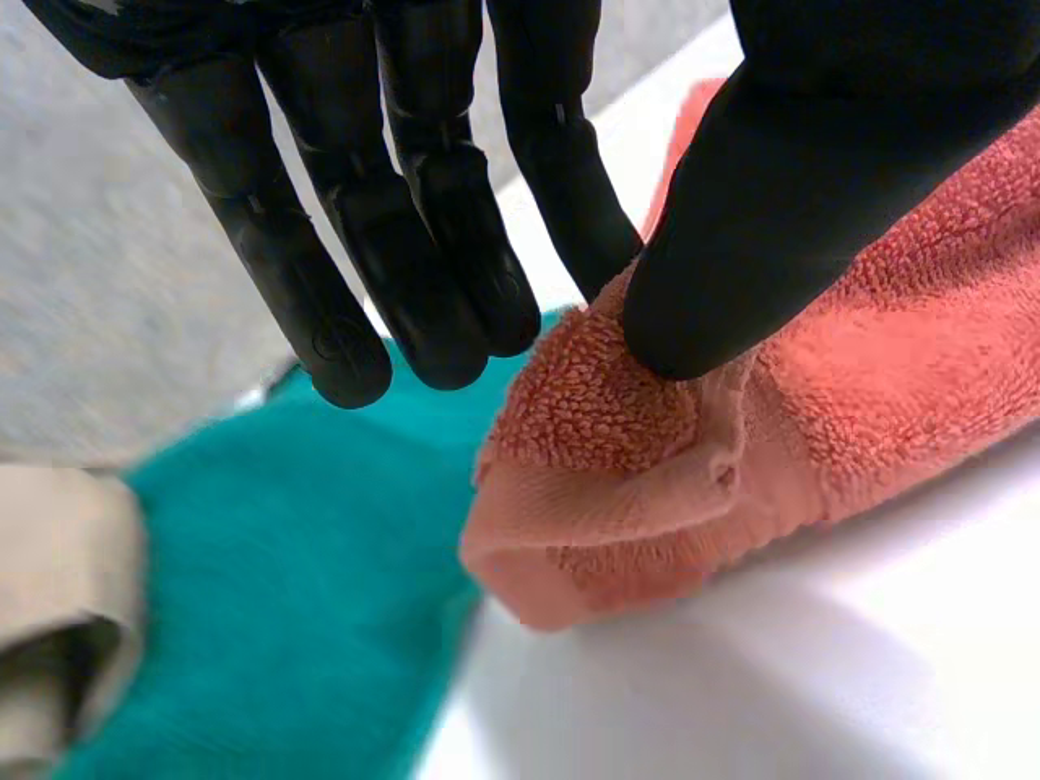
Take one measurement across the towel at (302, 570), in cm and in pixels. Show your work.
Actual span ≈ 11.5 cm
Edges: (149, 540), (473, 604)
Apparent span = √((473 − 149)² + (604 − 540)²) = 330 px
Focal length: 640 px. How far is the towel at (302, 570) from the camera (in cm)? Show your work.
Distance from the camera = focal length × actual span ÷ apparent span = 640 × 11.5 ÷ 330 = 22.3 cm
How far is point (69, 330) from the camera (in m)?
0.534
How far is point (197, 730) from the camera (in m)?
0.174
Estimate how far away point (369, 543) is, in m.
0.229
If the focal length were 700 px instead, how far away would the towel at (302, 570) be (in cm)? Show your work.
Distance from the camera = focal length × actual span ÷ apparent span = 700 × 11.5 ÷ 330 = 24.4 cm
